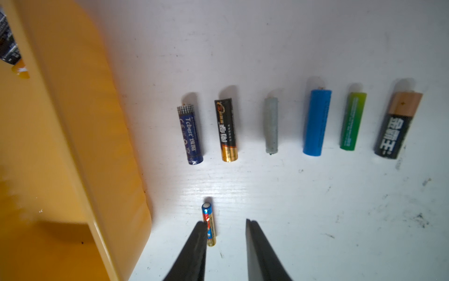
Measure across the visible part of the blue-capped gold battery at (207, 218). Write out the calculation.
Real size ≈ 4.5 cm
Endpoints: (205, 202), (212, 245)
Size in pixels = √((212 - 205)² + (245 - 202)²) = 44 px
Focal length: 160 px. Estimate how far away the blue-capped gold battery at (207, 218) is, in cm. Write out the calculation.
Depth = focal length × real size / size in pixels = 160 × 4.5 / 44 = 16.4 cm
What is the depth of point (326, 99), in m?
0.115
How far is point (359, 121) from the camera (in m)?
0.121
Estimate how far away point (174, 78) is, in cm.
12.9
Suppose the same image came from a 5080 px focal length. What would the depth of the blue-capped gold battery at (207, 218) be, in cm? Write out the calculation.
Depth = focal length × real size / size in pixels = 5080 × 4.5 / 44 = 519.5 cm
